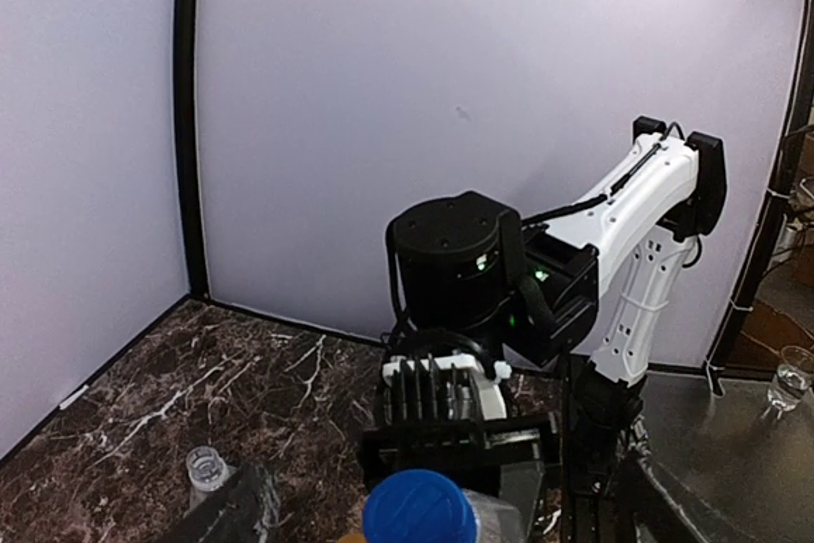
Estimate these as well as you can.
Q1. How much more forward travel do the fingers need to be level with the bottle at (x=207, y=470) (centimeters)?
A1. About 14.1 centimeters.

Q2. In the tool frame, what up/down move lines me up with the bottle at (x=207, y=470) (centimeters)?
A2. Down 20.7 centimeters.

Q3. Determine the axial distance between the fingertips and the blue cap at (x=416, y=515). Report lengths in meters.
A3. About 0.010 meters.

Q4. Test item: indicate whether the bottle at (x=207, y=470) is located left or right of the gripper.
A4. Left.

